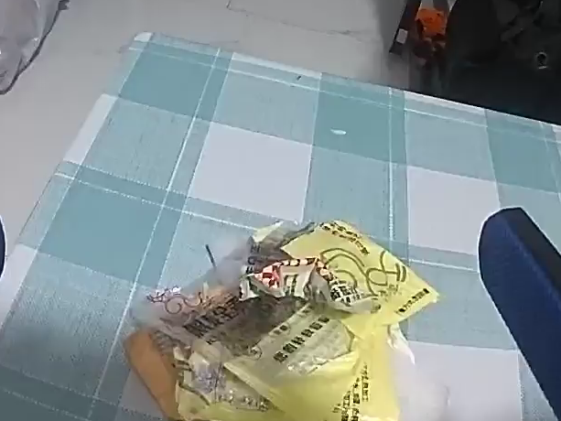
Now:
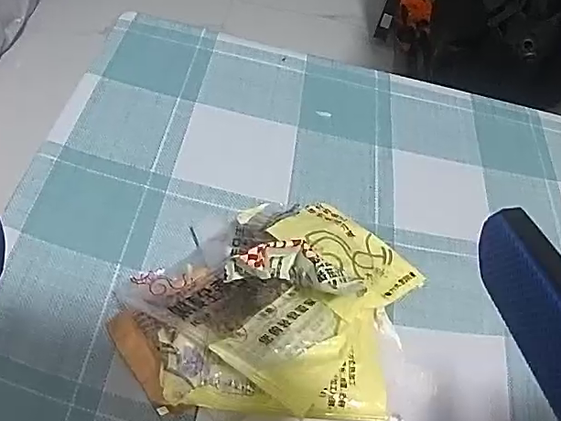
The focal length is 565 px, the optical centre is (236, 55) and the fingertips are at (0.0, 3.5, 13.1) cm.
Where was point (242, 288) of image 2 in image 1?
[257, 306]
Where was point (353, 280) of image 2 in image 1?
[367, 297]
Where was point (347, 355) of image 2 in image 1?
[360, 371]
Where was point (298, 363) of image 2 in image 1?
[312, 380]
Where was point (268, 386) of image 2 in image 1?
[281, 402]
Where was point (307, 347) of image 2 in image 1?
[320, 363]
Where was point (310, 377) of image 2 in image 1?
[323, 393]
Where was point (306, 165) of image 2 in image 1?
[320, 183]
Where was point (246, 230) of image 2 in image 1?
[261, 248]
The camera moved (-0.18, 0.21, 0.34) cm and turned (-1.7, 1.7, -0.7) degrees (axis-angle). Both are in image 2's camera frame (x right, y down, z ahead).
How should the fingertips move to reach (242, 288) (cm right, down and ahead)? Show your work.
Same point in image 1: (257, 306)
Lens distortion: too large to triangulate
Depth by eye ≈ 22.6 cm
Right of the camera ≈ 0.2 cm
Down from the camera ≈ 9.9 cm
From the fingertips = (right, down, depth) − fingertips = (0.2, 9.9, 22.6) − (0.0, 3.5, 13.1) = (0.2, 6.4, 9.5) cm
Between the fingers? no
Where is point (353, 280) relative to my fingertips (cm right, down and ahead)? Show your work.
Same point in image 1: (367, 297)
Lens distortion: too large to triangulate
Depth by eye ≈ 22.6 cm
Right of the camera ≈ 5.0 cm
Down from the camera ≈ 9.7 cm
From the fingertips = (right, down, depth) − fingertips = (5.0, 9.7, 22.6) − (0.0, 3.5, 13.1) = (5.0, 6.2, 9.5) cm
Between the fingers? no
